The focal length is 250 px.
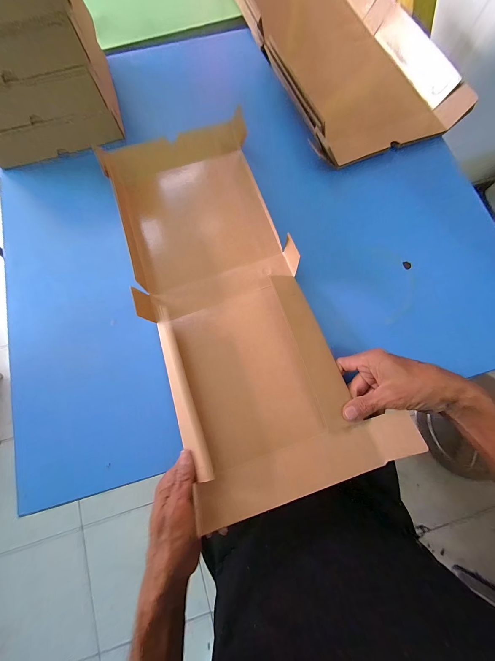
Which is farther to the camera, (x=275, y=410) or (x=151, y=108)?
(x=151, y=108)

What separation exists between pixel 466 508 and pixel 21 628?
1.726 meters

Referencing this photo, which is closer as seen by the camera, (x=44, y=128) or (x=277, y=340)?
(x=277, y=340)

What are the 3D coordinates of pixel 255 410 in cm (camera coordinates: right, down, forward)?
(1.0, 10.2, 31.7)

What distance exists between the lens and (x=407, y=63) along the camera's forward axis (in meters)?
0.486

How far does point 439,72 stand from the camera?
0.449 metres

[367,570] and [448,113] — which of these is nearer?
[367,570]

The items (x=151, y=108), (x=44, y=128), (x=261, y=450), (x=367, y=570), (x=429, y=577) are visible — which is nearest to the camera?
(x=261, y=450)

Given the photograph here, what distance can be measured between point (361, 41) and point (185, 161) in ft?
1.590

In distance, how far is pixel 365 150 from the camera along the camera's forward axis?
0.434m

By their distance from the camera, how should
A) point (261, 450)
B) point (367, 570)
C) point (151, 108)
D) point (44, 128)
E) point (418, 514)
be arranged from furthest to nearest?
point (418, 514)
point (151, 108)
point (44, 128)
point (367, 570)
point (261, 450)

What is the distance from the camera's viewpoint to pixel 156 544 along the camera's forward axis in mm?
245

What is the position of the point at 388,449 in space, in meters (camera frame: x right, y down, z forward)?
(0.162, 0.136, 0.285)

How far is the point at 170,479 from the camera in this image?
0.920ft

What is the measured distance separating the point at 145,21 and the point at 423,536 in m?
1.799

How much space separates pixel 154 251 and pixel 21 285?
210 mm

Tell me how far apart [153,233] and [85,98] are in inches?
8.98

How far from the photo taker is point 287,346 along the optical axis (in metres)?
0.349

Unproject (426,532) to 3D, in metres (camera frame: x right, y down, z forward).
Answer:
(0.701, 0.790, 0.975)

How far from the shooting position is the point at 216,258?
1.330ft

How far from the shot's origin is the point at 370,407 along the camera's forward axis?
0.948 ft

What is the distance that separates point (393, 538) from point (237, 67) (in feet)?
3.017

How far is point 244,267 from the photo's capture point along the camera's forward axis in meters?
0.398
